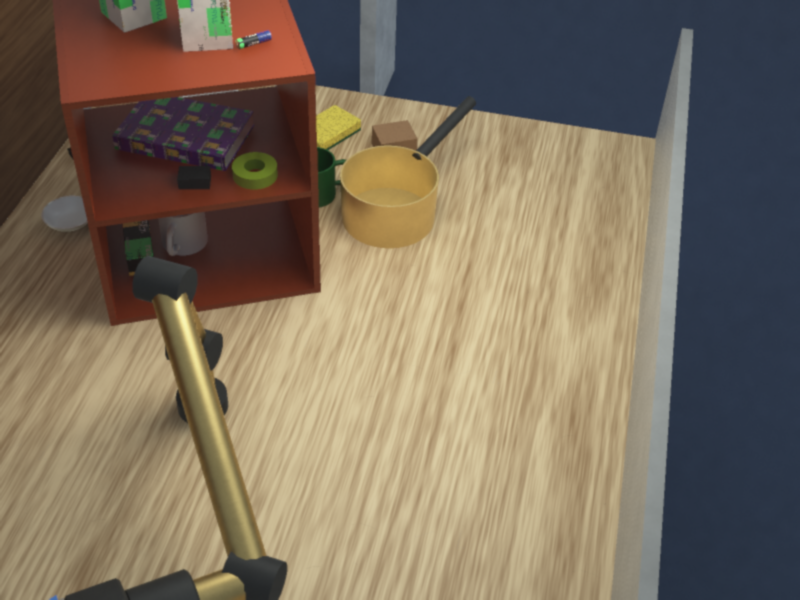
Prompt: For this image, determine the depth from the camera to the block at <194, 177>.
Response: Around 1.61 m

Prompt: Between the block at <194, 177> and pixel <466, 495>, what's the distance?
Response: Around 0.61 m

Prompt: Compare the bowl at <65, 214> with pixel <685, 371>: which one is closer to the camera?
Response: The bowl at <65, 214>

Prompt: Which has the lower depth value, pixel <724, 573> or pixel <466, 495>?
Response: Pixel <466, 495>

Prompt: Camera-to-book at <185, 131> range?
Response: Around 1.68 m

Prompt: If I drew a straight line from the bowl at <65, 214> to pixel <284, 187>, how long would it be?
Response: Around 0.49 m

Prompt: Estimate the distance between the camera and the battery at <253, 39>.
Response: Around 1.52 m

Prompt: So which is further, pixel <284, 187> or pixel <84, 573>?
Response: Pixel <284, 187>

